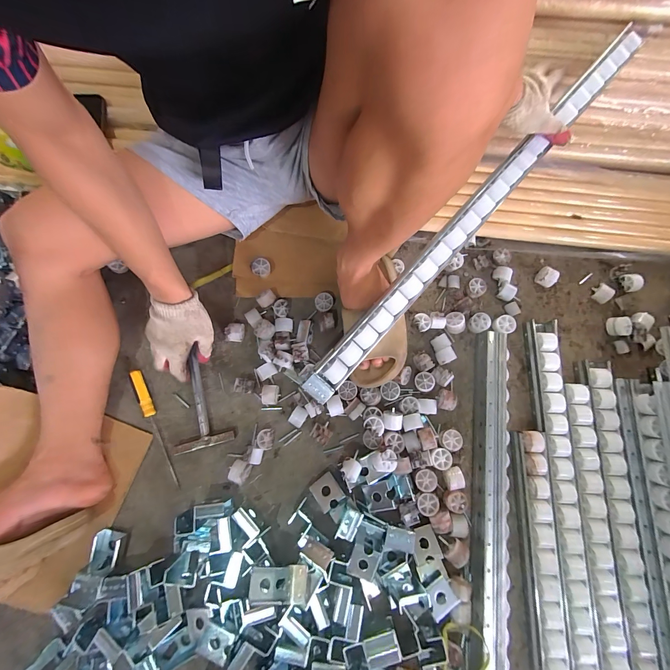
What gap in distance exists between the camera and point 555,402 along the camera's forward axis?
1.723 ft

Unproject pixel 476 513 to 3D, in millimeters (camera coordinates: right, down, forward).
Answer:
(237, 300, 513)

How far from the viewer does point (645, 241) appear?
0.629 metres

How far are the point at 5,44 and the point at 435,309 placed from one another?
613mm

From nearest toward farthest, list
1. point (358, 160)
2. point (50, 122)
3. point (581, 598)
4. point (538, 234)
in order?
point (358, 160) → point (50, 122) → point (581, 598) → point (538, 234)

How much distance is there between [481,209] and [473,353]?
0.845ft

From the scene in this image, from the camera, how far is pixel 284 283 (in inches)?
24.03

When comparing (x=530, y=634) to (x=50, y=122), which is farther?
(x=530, y=634)

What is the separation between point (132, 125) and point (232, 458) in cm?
69.2

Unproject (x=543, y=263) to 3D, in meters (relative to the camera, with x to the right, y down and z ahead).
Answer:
(0.430, -0.148, 0.629)

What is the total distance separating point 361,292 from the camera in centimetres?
51.4

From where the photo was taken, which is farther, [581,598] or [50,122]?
[581,598]

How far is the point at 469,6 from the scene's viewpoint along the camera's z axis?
0.153 metres

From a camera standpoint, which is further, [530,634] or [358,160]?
[530,634]

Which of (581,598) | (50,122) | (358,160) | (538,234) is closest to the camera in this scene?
(358,160)

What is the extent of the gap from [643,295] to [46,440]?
3.618 feet

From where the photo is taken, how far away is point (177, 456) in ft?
1.784

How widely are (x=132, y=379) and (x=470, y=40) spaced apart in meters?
0.633

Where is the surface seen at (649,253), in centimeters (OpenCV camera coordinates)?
(63.9, -16.6, 62.0)

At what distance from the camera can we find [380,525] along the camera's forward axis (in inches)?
19.61

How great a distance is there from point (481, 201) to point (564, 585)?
2.025ft

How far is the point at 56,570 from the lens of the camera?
514 millimetres

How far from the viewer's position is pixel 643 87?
0.598 m
